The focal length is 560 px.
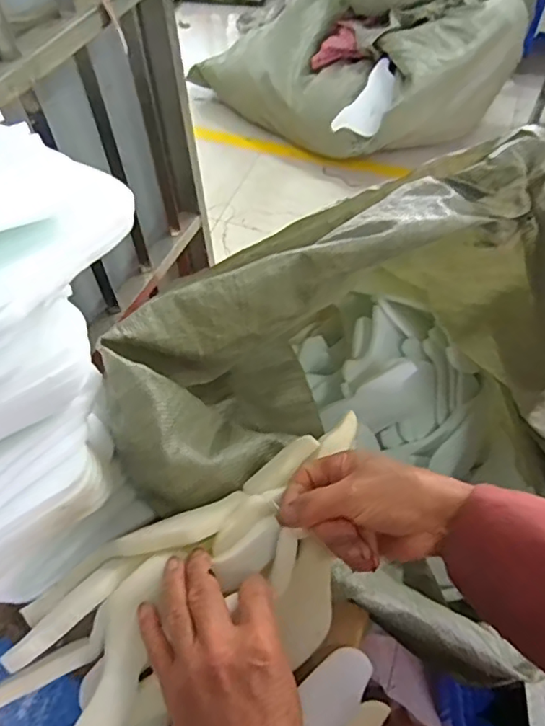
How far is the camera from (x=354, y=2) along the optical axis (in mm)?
1780

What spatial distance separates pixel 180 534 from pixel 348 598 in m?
0.144

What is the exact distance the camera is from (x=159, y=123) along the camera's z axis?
93.7 cm

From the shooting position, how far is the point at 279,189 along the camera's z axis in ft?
5.562

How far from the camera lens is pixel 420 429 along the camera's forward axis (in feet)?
2.843

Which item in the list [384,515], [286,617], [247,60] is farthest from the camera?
[247,60]

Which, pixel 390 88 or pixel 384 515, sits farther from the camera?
pixel 390 88

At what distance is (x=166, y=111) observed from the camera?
3.015ft

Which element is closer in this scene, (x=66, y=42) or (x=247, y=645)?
(x=247, y=645)

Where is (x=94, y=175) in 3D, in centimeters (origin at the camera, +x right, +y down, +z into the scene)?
(-12.3, -13.0, 39.8)

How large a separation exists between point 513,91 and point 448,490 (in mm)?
2059

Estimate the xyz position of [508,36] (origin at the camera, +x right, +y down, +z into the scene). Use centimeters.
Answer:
(64.4, -88.9, 157.3)

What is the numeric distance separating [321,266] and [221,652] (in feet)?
0.993

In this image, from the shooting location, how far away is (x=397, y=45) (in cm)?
163.0

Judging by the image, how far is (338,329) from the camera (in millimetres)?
1004

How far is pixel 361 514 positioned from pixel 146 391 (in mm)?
181

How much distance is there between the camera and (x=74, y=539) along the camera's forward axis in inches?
17.21

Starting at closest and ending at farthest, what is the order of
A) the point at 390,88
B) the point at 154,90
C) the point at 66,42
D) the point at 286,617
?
the point at 286,617 < the point at 66,42 < the point at 154,90 < the point at 390,88

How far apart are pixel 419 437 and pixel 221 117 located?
1674mm

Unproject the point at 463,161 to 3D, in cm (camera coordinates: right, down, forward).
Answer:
(18.4, -19.3, 55.0)

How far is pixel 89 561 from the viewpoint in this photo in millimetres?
447

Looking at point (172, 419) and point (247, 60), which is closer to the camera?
point (172, 419)

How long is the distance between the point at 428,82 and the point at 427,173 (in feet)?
3.709
